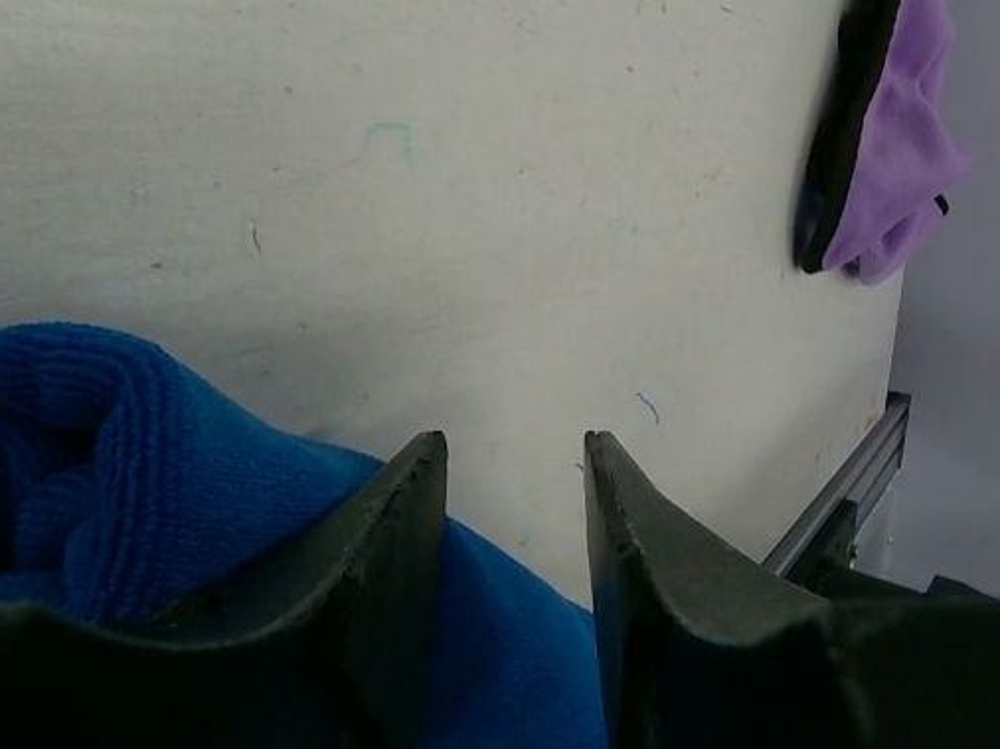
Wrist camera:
Q: Is the purple towel at (886, 161) inside the sphere of radius 0.4 metres centered on the gripper fingertips?
[A] No [B] Yes
A: B
Q: In this wrist photo, which way must the blue cloth at (91, 483) be shifted sideways to sit at the horizontal centre?
[A] right [B] left
A: A
Q: which way does the blue cloth at (91, 483) move in the image to get to the purple towel at (886, 161), up or down?
[A] up [B] down
A: A
Q: Tell me: is the purple towel at (886, 161) closer to or farther from the camera than the blue cloth at (91, 483)?
[A] farther [B] closer
A: A
